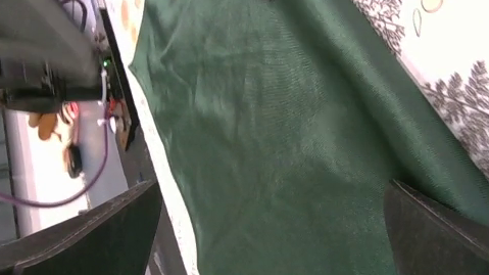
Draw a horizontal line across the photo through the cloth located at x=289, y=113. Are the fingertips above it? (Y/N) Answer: N
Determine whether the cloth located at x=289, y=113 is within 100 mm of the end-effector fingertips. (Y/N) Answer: Y
